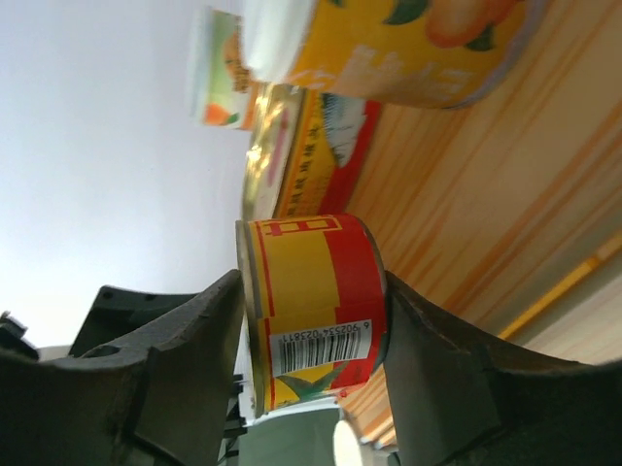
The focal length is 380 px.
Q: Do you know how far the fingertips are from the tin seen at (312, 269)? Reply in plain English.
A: From the end effector fingertips to the tin seen at (312, 269) it is 0.033 m.
